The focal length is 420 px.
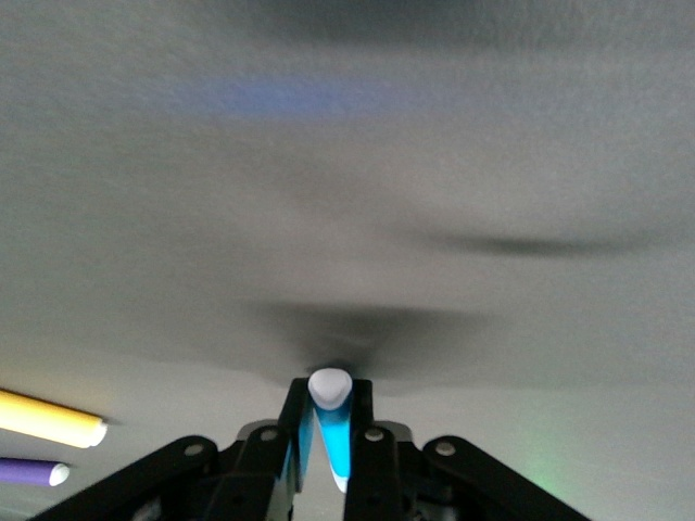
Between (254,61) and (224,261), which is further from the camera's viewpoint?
(224,261)

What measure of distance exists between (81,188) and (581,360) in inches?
5.71

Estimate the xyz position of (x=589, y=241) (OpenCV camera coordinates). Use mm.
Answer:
(53, -5, 92)

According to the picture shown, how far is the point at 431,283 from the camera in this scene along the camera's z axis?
0.11 m

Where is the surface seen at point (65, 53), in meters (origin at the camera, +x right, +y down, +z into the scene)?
(-0.048, -0.035, 0.070)

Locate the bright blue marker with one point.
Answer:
(343, 440)

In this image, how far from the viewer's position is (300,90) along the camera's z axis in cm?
7.2

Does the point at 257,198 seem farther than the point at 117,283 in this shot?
No

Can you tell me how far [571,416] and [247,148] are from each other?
157 mm

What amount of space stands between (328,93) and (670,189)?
0.221 ft

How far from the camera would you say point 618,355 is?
0.413ft

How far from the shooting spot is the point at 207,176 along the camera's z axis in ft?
0.29

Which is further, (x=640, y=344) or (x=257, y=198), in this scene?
(x=640, y=344)

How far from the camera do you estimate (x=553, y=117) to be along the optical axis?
0.233 ft

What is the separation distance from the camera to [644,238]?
90mm

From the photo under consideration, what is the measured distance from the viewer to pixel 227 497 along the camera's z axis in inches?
3.46

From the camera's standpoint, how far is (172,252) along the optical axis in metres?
0.11

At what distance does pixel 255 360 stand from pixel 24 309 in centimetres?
7.7
